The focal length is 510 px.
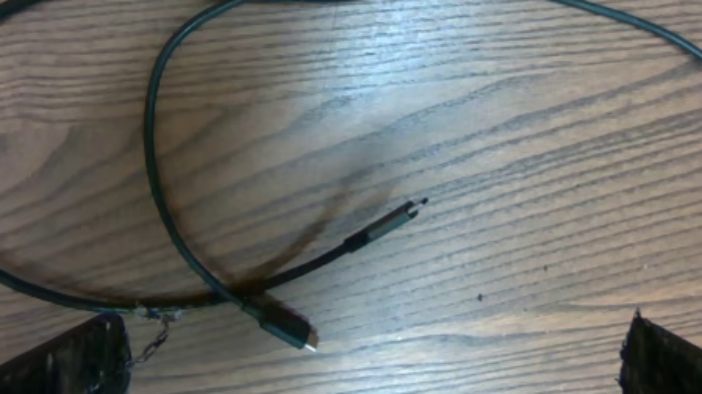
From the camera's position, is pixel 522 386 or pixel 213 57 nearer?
pixel 213 57

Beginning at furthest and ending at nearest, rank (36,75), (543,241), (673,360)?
(543,241) → (36,75) → (673,360)

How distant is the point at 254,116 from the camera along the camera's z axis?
0.230 metres

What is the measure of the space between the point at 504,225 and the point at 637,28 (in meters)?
0.116

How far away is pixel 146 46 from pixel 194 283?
10.9 centimetres

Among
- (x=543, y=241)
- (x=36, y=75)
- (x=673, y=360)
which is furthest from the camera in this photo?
(x=543, y=241)

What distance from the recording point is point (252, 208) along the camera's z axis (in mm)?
239

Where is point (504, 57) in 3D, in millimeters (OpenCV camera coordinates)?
(72, -66, 231)

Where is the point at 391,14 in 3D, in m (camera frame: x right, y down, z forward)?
(0.018, -0.082, 0.224)

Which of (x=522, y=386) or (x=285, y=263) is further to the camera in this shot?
(x=522, y=386)

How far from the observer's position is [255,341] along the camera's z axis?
254 millimetres

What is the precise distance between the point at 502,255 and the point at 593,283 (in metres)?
0.054

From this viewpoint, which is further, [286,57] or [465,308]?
[465,308]

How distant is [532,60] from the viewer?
9.16 inches

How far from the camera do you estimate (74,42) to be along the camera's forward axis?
218 mm

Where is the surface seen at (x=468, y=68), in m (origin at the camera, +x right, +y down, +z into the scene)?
(0.055, -0.060, 0.231)

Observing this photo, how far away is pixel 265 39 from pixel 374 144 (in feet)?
0.222

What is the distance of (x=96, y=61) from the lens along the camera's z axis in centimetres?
22.0

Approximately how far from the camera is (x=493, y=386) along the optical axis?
0.271 m

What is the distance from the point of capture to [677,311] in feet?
0.885

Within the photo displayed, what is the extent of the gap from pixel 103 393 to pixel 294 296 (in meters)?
0.161

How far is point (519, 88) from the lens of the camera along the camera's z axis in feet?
0.772

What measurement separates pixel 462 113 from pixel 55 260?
197 mm
